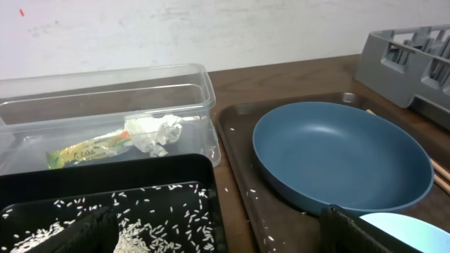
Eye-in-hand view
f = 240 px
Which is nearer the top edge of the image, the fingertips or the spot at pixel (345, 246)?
the fingertips
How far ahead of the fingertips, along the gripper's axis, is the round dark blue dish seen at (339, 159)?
8.5 inches
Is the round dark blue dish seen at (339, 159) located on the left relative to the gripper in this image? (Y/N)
N
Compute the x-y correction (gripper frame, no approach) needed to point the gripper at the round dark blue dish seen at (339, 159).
right by 6.8 inches; down by 4.3 inches
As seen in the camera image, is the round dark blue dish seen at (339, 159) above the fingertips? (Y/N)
Y
